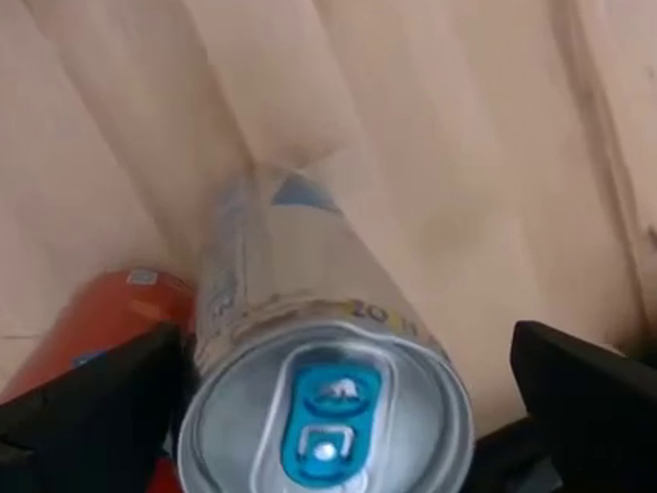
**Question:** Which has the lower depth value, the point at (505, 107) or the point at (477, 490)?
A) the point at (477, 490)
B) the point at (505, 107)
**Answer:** B) the point at (505, 107)

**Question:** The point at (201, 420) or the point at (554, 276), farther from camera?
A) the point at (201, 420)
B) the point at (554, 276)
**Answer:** B) the point at (554, 276)

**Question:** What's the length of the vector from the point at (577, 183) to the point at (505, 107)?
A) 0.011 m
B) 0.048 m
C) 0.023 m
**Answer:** B) 0.048 m

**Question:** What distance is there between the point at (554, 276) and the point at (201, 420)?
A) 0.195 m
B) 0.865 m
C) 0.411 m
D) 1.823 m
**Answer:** A) 0.195 m

